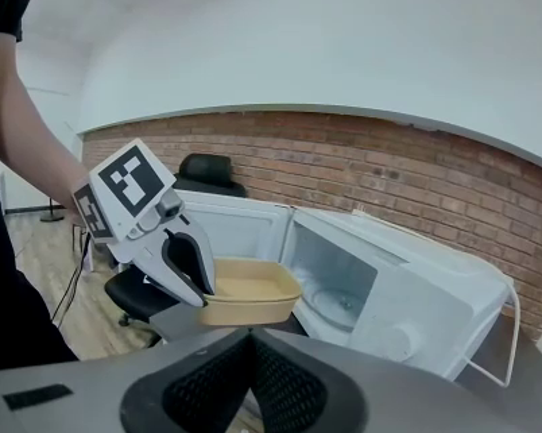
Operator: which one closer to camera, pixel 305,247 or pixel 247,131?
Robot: pixel 305,247
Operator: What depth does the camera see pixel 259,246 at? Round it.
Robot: 21 in
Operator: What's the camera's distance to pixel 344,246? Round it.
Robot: 13 in
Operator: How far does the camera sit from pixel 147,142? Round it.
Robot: 64 in
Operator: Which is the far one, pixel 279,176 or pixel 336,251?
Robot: pixel 279,176
